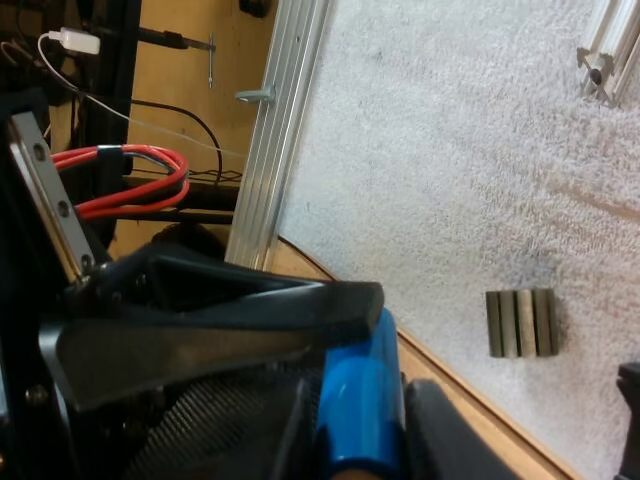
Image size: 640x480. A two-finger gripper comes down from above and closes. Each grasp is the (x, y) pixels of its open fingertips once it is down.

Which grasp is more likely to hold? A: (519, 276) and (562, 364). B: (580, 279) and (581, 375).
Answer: A

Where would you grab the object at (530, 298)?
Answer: [[534, 278], [535, 367]]

